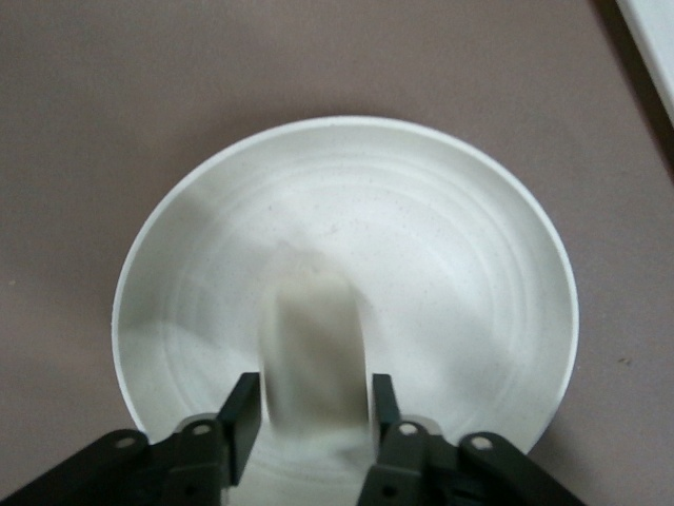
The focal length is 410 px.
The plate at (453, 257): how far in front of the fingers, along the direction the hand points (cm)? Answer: 2.0
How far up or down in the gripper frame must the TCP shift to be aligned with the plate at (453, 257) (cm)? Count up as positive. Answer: 6.1
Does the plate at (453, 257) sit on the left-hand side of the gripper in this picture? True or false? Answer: False
